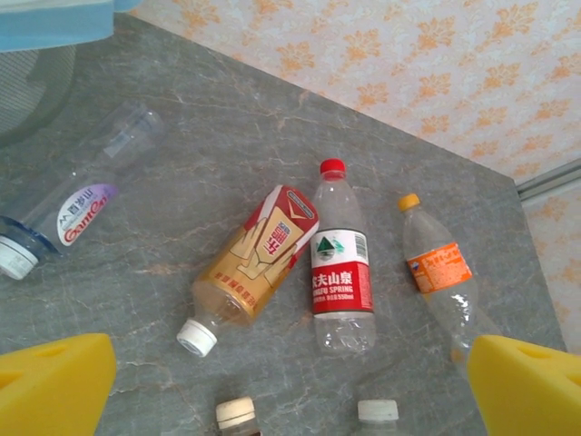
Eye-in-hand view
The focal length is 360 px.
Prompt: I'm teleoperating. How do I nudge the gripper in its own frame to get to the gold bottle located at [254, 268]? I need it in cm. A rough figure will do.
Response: Left 3 centimeters / down 11 centimeters / forward 20 centimeters.

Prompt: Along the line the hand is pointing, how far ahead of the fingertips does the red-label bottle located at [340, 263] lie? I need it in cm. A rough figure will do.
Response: About 25 centimeters.

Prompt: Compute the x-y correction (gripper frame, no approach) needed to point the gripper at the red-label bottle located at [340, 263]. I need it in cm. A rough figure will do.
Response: Right 5 centimeters / down 14 centimeters.

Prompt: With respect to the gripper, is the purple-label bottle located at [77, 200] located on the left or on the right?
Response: Left.

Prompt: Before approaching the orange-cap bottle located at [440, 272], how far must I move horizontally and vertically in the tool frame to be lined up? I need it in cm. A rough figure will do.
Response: Right 19 centimeters / down 19 centimeters.

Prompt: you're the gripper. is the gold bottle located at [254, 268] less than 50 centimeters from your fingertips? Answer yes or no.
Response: Yes.

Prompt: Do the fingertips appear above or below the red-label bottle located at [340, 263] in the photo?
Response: Below.

